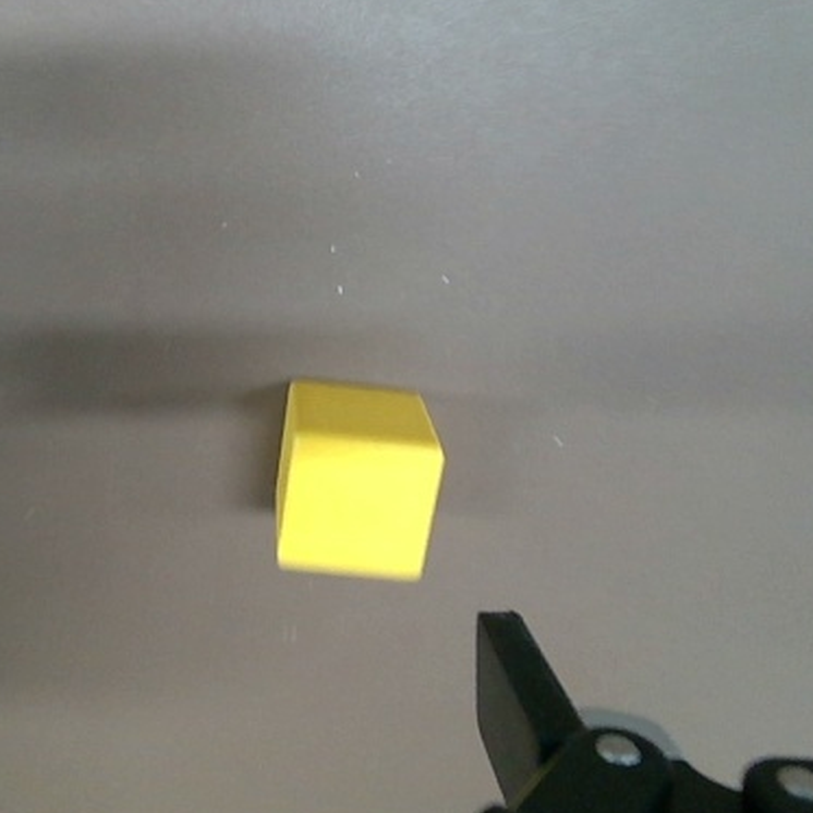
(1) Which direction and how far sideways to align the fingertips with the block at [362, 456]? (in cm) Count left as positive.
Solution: -3.7
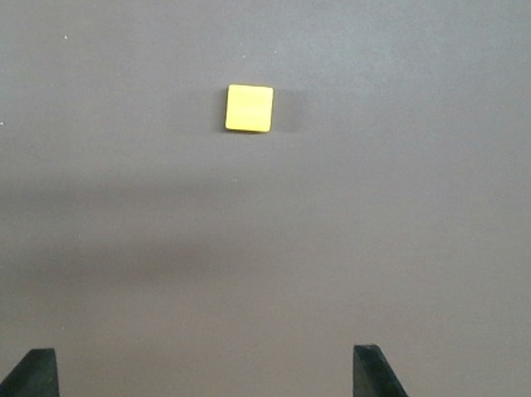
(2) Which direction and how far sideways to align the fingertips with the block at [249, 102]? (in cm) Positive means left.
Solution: -2.6
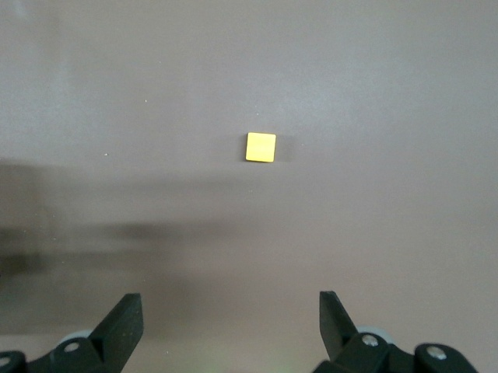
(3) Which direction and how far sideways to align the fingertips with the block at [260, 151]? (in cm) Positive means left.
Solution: -3.1
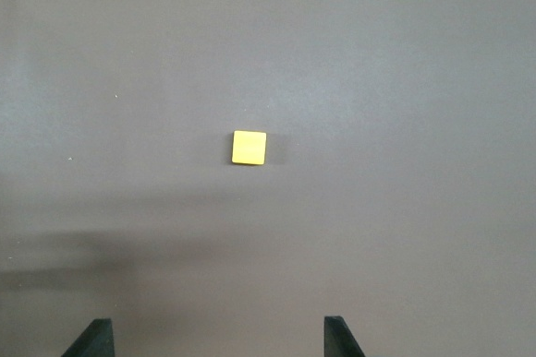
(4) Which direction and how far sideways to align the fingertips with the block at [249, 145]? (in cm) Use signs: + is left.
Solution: -2.6
